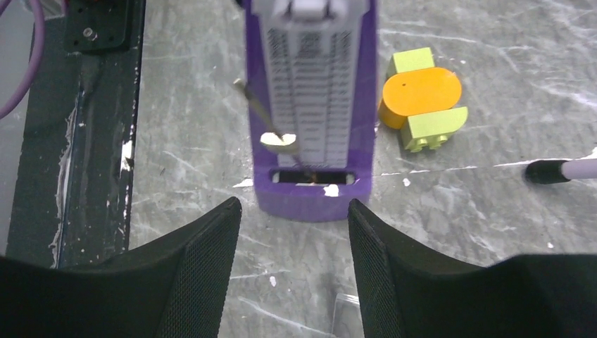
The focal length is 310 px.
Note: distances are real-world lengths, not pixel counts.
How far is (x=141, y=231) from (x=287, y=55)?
0.809ft

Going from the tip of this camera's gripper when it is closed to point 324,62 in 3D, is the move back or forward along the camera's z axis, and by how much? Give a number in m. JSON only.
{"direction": "back", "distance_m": 0.042}

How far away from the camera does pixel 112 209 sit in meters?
0.287

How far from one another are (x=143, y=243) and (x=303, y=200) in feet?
0.545

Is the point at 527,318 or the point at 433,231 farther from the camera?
the point at 433,231

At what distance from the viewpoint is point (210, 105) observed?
30.1cm

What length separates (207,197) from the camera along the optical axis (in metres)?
0.281

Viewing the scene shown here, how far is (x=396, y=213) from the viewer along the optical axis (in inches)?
10.27

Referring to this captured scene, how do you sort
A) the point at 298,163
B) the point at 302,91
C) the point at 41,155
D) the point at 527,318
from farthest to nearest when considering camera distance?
the point at 41,155 → the point at 298,163 → the point at 302,91 → the point at 527,318

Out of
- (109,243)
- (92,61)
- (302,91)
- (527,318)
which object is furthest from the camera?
(92,61)

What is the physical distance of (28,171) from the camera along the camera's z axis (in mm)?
301

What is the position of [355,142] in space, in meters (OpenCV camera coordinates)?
(0.028, -0.014, 0.169)

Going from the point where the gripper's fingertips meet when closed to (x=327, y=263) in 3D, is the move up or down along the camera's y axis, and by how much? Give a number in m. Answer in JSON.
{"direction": "down", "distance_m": 0.062}

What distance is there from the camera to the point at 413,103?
24.8 cm

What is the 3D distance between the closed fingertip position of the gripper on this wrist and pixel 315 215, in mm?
102

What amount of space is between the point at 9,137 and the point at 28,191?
2.58 inches

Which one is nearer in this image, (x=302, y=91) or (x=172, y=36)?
(x=302, y=91)

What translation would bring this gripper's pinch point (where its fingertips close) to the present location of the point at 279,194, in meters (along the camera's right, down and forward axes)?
(-0.011, 0.000, 0.059)

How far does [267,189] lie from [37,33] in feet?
0.848

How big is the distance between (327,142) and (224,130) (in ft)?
0.523

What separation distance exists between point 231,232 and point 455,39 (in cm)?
28.0

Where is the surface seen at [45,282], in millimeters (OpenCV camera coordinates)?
(-36, 16, 43)

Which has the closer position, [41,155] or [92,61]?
[41,155]

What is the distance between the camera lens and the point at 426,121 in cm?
24.3

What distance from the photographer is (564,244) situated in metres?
0.242

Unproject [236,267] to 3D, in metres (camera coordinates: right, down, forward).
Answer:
(-0.059, 0.087, 0.264)

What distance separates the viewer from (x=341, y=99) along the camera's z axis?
12.9 centimetres
